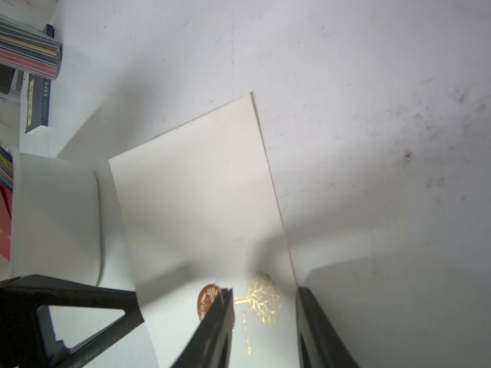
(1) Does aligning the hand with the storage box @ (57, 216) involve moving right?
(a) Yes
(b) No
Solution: (b)
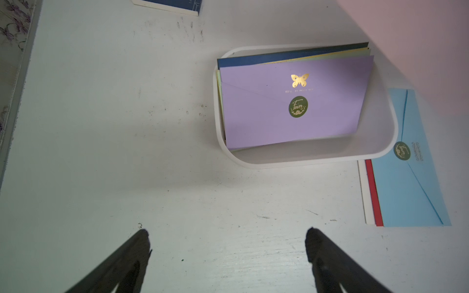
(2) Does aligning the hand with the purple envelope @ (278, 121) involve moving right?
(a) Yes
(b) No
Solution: (a)
